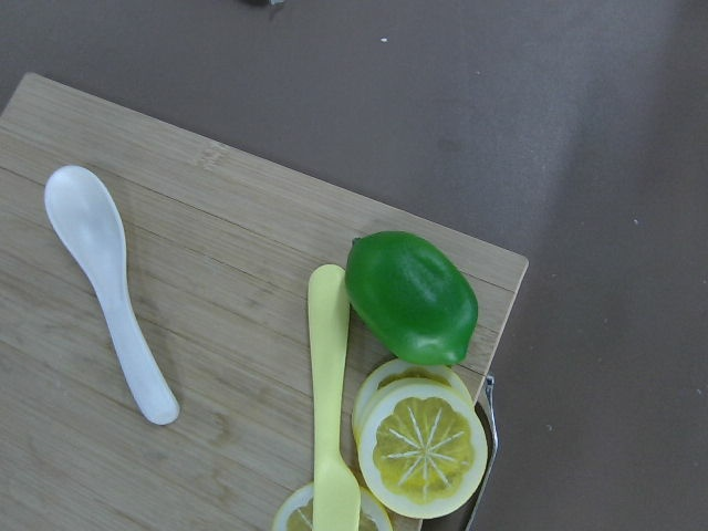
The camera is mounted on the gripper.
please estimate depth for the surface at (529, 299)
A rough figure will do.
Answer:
Around 28 centimeters.
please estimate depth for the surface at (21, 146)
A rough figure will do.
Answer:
Around 32 centimeters.
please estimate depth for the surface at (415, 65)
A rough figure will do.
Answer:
Around 31 centimeters.
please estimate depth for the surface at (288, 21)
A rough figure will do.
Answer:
Around 33 centimeters.
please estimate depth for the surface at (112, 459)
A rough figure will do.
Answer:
Around 27 centimeters.
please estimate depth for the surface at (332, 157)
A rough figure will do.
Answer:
Around 31 centimeters.
